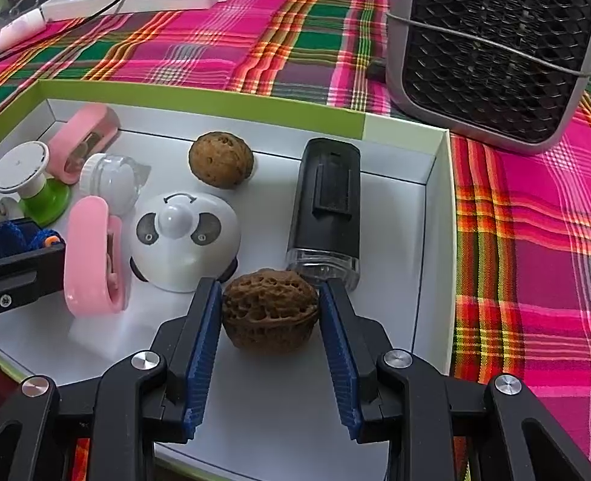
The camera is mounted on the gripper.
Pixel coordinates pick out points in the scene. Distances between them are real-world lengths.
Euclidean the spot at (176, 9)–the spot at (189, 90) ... 239 mm
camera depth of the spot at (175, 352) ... 83 mm
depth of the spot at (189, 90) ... 162 mm
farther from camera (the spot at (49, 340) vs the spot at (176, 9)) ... the spot at (176, 9)
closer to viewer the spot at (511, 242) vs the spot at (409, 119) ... the spot at (511, 242)
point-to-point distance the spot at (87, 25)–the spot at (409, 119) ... 362 mm
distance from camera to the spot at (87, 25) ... 317 mm
